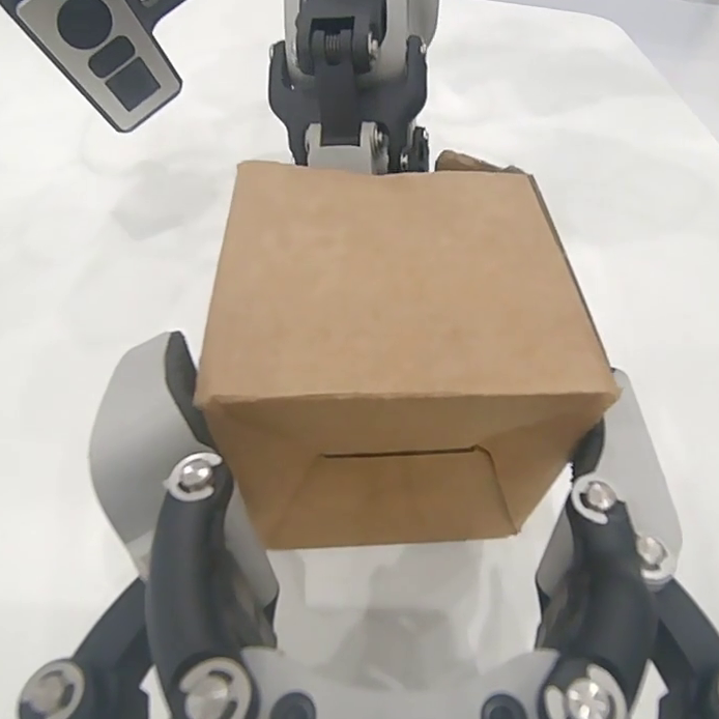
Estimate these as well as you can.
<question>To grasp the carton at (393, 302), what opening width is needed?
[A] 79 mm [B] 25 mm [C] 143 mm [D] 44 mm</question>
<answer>[A]</answer>
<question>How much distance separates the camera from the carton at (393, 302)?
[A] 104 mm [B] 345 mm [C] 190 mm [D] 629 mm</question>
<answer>[A]</answer>
